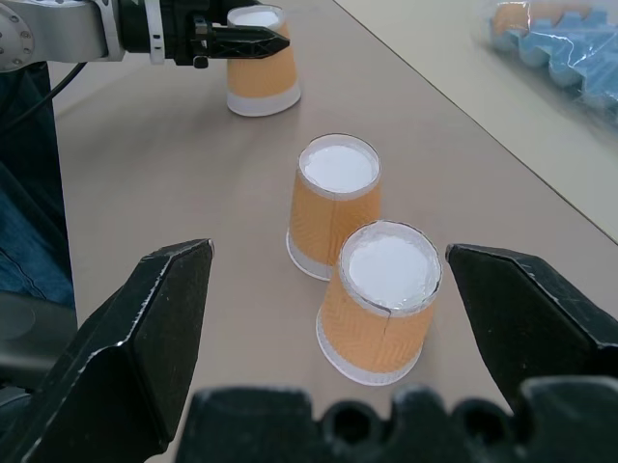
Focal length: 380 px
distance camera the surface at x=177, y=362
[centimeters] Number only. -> 7.2
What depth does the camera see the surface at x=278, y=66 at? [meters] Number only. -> 0.365
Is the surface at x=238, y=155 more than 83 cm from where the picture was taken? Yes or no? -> No.
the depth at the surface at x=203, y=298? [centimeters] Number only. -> 9.5
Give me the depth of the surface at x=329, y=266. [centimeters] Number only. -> 26.3
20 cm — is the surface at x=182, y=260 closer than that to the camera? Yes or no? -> Yes.
